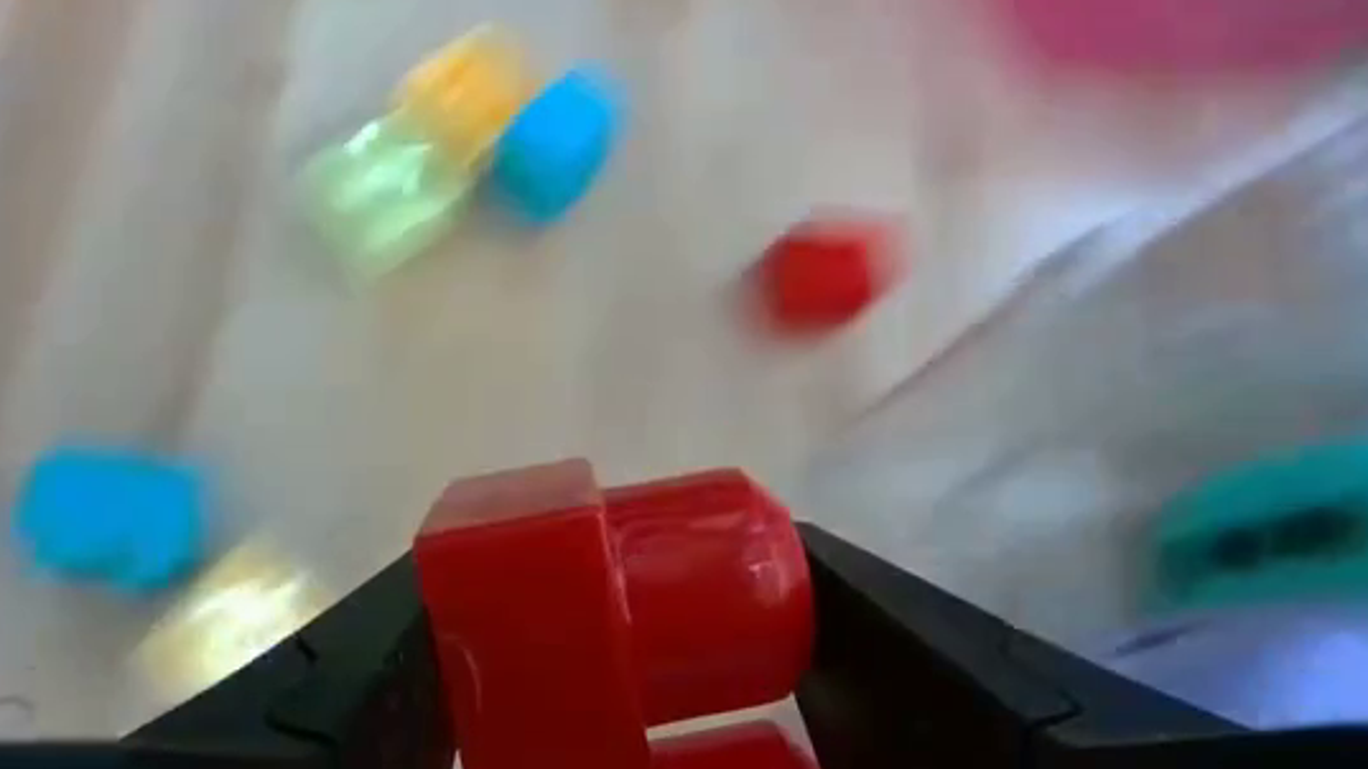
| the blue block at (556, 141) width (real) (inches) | 1 |
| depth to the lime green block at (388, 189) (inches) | 9 |
